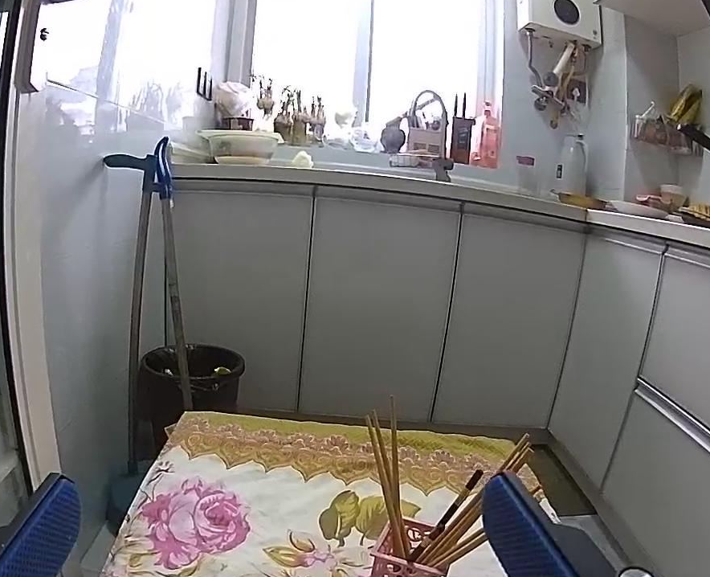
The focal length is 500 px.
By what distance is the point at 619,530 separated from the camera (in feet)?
3.201

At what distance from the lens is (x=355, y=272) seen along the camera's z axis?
4.392ft

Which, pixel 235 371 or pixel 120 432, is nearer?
pixel 120 432

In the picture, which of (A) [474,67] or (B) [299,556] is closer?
(B) [299,556]

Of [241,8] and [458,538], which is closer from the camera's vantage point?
[458,538]

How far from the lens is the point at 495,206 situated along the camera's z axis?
1.329m

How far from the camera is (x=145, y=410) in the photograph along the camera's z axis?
111.9 centimetres

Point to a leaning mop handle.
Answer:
[137, 329]

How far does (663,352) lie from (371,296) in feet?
2.544

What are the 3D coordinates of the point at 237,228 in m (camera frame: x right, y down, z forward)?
(-0.310, -0.163, 1.294)

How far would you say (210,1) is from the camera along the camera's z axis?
60.22 inches

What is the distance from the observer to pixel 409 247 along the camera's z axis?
1335mm

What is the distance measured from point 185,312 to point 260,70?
3.654 ft

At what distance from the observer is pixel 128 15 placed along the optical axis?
857 millimetres

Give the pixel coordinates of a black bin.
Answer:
(194, 382)

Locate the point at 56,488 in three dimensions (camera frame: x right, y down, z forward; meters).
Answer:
(-0.064, 0.043, 0.087)

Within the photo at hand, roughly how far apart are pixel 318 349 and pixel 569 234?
0.807 meters

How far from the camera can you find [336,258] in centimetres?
132.8

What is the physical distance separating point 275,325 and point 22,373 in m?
0.937

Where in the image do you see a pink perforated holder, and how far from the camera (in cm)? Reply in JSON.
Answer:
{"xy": [403, 574], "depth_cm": 41.2}
